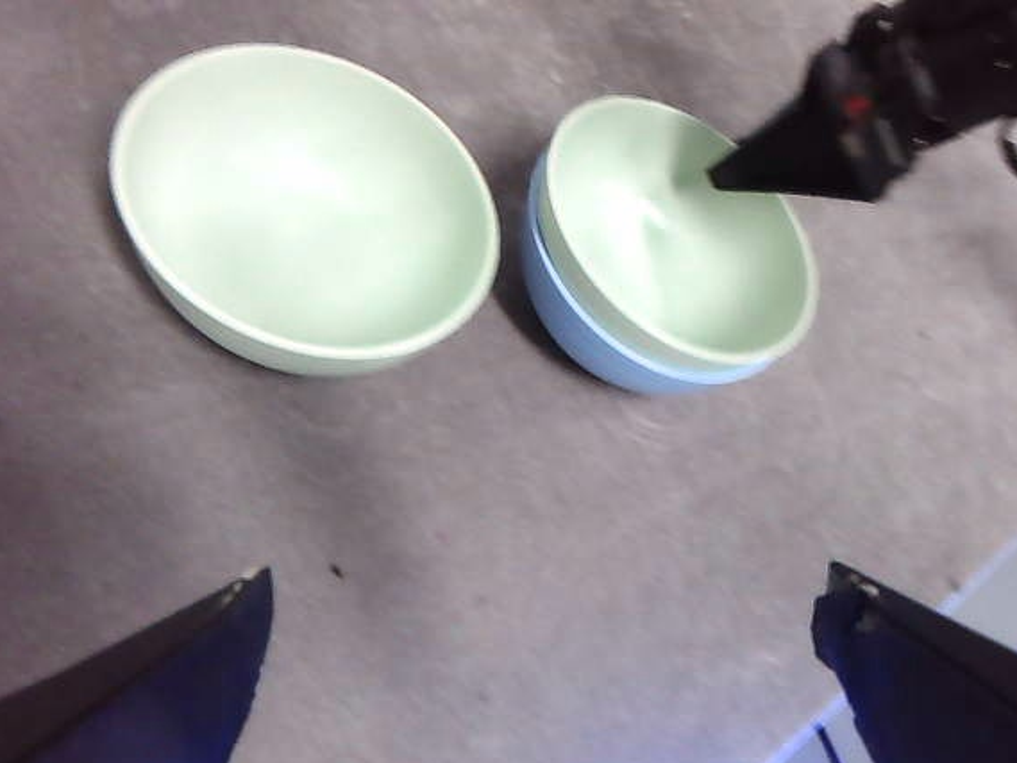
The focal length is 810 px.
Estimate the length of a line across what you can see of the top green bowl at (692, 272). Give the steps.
True size: about 13.8 cm
Opposite edges: (562, 124), (778, 354)
Apparent size = sqrt((778 - 562)^2 + (354 - 124)^2) = 316 px
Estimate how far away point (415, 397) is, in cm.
34.8
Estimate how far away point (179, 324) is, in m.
0.318
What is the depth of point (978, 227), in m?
0.593
